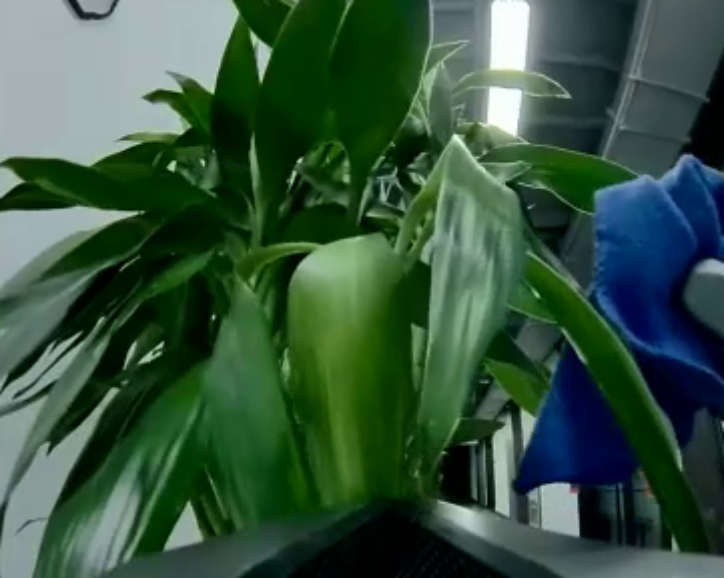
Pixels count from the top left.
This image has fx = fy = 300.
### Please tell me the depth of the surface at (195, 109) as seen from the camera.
26.1 cm

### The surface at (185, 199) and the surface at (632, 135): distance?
236.3 cm

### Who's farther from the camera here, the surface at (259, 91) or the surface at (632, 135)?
The surface at (632, 135)

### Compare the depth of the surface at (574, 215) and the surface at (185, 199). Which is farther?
The surface at (574, 215)

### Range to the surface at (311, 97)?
21.6 cm

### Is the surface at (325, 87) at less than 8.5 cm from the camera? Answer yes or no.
No

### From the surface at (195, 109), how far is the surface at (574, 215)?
282.8 cm

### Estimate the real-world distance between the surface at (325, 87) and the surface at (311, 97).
1.4 cm

